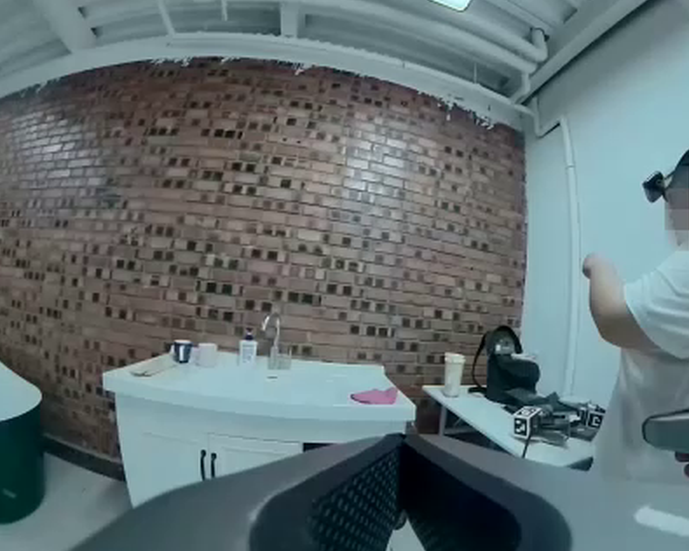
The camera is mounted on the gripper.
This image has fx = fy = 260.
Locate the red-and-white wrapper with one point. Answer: No red-and-white wrapper in view, so I can't say.
At which pixel can you see the cabinet, and how far away, in cm? Answer: [220, 443], 72.1 centimeters
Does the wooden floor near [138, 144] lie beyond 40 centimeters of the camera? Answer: I can't see the wooden floor here.
